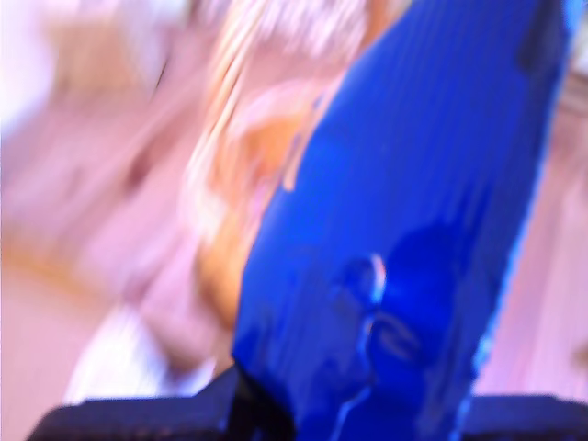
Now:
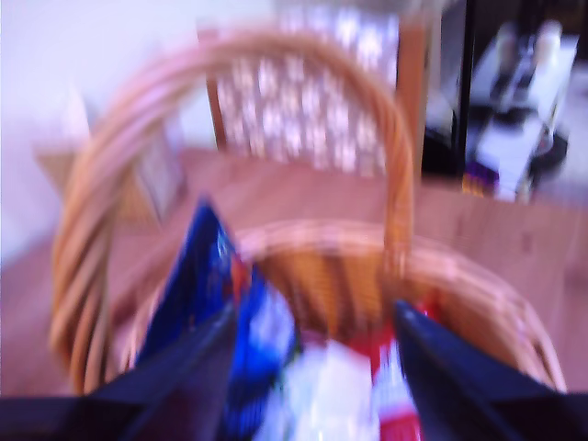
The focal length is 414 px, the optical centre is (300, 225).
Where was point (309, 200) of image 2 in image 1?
[282, 81]
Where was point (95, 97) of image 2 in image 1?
out of view
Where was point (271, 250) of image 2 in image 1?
[272, 115]
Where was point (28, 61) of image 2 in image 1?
out of view
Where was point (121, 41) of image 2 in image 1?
out of view
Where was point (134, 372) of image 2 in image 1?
on the gripper
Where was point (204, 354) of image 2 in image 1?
on the gripper
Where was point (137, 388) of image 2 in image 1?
on the gripper
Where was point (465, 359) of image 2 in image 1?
on the gripper
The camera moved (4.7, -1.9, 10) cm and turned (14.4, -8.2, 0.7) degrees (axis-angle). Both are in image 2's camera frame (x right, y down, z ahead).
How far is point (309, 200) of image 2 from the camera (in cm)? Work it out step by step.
Same point in image 1: (282, 81)
Lens distortion: small
With the camera's turn undone = (282, 81) rotated by (-14.4, 8.2, -0.7) degrees = (340, 190)
Shift in x = 340 - 309 = 31 px
Pixels from centre = 340 - 300 = 40 px
Depth = (focal length * move right - pixels from centre * move ahead) / shift = (414 * 4.7 - 40 * 10) / 31 = (1945.8 - 400) / 31 = 1545.8 / 31 = 49.9 cm
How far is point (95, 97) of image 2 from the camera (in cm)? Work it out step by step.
Same point in image 1: out of view, so can't triangulate
Depth: about 54.6 cm
